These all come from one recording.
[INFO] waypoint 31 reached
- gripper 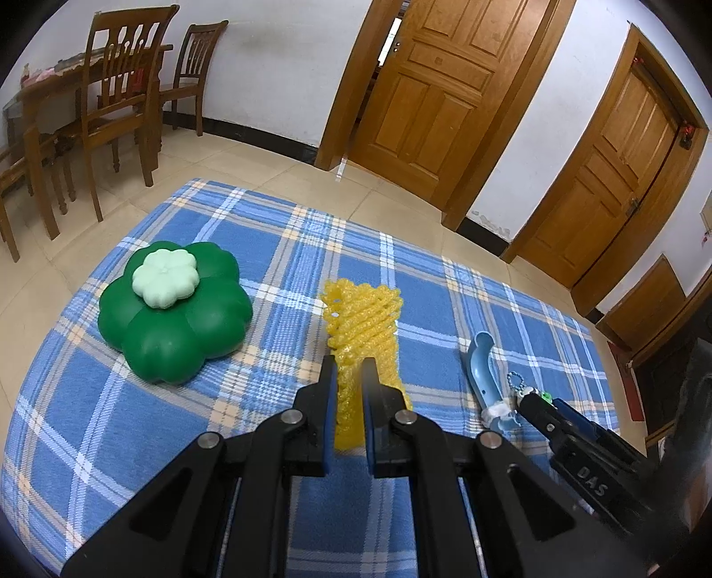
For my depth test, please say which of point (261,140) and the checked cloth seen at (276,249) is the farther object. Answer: point (261,140)
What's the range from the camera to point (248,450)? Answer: approx. 62 millimetres
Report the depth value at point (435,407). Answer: approx. 155 millimetres
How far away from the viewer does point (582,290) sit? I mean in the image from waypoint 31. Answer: approx. 1612 millimetres
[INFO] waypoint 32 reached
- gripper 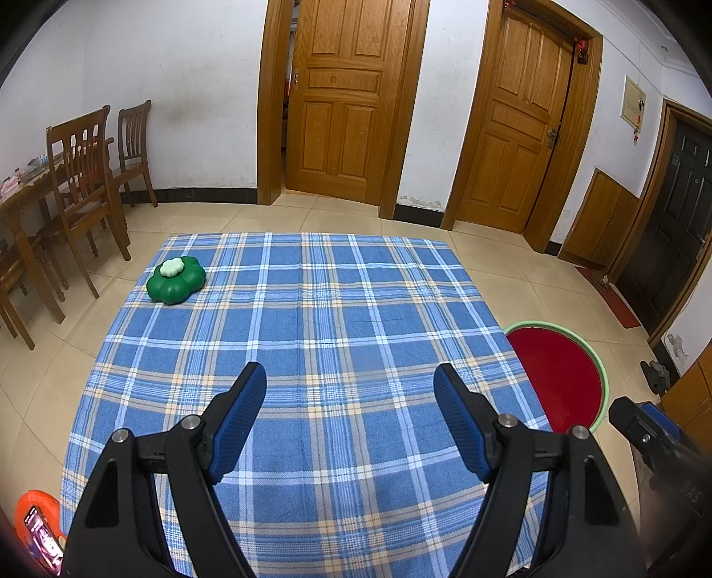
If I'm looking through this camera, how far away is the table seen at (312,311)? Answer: approx. 345 millimetres
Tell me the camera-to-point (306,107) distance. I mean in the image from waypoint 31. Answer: approx. 1352 millimetres
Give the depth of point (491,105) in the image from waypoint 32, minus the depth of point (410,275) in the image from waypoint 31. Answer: 1163 millimetres
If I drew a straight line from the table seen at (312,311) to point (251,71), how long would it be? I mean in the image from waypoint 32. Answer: approx. 1759 millimetres
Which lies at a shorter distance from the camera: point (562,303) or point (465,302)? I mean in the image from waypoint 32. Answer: point (465,302)
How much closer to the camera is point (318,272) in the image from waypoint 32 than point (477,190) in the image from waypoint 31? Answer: 966 millimetres
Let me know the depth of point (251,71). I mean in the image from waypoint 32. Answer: approx. 1204 millimetres
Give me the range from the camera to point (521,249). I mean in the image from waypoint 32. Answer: approx. 1850 millimetres
